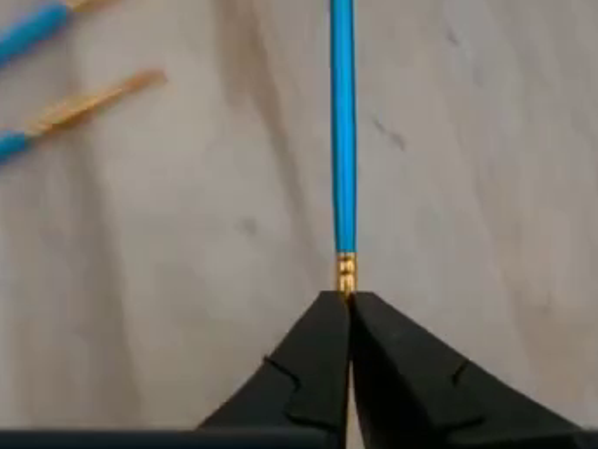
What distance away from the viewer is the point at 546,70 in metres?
0.162

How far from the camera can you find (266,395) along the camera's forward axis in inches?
2.57

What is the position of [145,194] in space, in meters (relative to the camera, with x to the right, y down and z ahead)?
(-0.036, -0.007, 0.132)

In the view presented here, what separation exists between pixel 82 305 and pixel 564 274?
121 mm

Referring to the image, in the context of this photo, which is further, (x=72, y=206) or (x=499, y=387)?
(x=72, y=206)

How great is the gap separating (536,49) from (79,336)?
0.145 meters

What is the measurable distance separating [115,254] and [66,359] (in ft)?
0.081

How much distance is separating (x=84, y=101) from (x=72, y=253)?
0.121 ft

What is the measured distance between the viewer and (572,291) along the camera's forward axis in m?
0.149

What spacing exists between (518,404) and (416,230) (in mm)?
82

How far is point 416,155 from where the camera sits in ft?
0.486

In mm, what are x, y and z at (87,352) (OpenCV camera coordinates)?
(-46, 28, 123)

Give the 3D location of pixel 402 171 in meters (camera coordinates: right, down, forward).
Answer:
(0.027, -0.014, 0.147)

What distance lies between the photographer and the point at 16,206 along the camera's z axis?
126mm

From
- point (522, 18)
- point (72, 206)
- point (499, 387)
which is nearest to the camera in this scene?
point (499, 387)

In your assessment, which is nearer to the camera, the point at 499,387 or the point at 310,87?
the point at 499,387

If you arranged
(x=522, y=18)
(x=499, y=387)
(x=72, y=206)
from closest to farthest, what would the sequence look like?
1. (x=499, y=387)
2. (x=72, y=206)
3. (x=522, y=18)

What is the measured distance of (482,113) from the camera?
15.5cm

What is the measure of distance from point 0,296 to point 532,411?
109mm

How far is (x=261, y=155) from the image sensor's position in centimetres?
14.0

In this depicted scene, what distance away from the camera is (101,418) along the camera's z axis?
4.74 inches

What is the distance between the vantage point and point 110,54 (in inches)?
5.43

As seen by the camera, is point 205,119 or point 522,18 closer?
point 205,119
